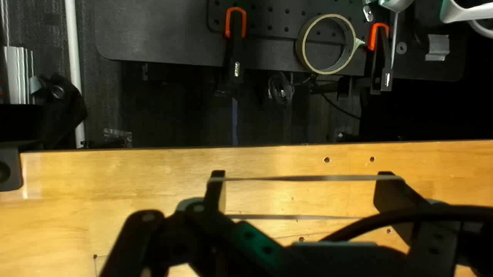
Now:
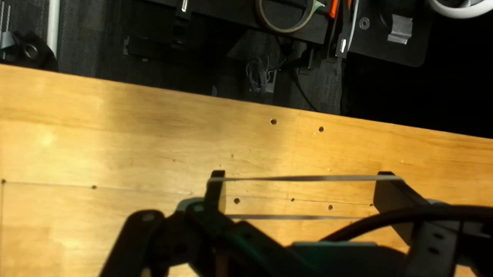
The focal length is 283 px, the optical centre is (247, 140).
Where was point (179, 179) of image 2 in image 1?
hidden
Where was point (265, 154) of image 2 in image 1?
[322, 191]
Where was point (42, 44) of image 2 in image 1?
[67, 84]
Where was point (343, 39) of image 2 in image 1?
[387, 73]
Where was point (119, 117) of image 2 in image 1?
[187, 179]
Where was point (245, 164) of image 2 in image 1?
[304, 204]
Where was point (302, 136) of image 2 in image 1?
[354, 169]
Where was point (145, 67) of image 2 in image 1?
[165, 90]
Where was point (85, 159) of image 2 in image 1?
hidden
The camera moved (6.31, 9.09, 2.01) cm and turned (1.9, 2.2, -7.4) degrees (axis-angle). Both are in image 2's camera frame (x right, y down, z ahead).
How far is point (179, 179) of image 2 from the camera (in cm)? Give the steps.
In image 1: hidden, so can't triangulate
Estimated depth: about 41.5 cm
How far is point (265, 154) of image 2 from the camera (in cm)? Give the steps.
In image 1: (322, 191)
Lens distortion: small
Corrected for the turn = (322, 191) rotated by (-1.9, -2.2, 7.4) degrees = (303, 209)
Shift in y = 209 - 154 = 55 px
Pixels from centre = 209 - 140 = 69 px
Depth = (focal length * move down - pixels from centre * move ahead) / shift = (283 * 9.09 - 69 * 2.01) / 55 = (2572.47 - 138.69) / 55 = 2433.78 / 55 = 44.3 cm
